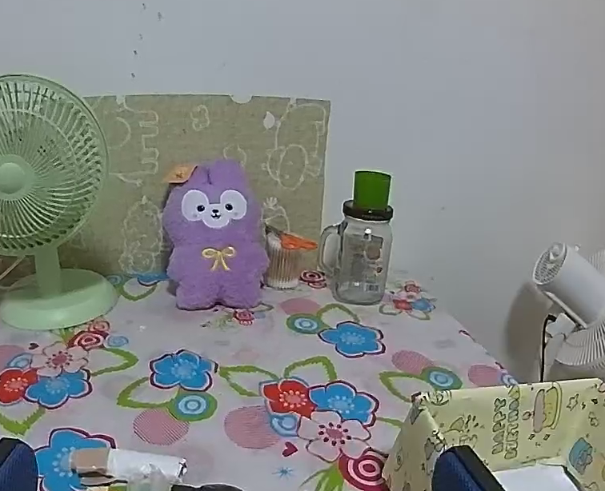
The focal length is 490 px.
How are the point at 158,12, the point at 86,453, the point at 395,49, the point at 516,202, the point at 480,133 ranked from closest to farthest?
the point at 86,453, the point at 158,12, the point at 395,49, the point at 480,133, the point at 516,202

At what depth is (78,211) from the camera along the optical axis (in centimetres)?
52.6

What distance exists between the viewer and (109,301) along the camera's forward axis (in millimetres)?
642

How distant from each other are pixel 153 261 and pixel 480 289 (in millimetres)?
629

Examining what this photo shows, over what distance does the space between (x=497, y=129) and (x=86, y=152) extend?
700 mm

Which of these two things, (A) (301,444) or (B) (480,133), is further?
(B) (480,133)

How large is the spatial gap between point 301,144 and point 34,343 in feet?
1.61

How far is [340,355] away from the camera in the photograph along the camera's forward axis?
575 mm

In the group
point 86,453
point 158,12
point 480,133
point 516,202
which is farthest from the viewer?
point 516,202

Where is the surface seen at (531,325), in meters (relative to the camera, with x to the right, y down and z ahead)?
(0.521, 0.165, 1.017)

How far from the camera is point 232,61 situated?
708mm

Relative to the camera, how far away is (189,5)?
663mm

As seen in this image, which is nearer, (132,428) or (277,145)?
(132,428)

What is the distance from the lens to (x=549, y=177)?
2.981 ft

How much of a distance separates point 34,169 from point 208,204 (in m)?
0.26

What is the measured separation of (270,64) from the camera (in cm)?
72.4

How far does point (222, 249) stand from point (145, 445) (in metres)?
0.32

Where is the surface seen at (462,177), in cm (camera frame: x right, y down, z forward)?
(29.3, -12.8, 86.1)

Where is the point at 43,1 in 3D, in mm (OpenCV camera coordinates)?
(-368, -381, 601)

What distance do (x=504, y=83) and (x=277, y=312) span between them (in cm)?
59.0

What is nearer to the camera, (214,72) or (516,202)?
(214,72)

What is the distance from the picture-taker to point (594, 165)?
0.93 meters

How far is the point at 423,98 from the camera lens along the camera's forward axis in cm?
79.9
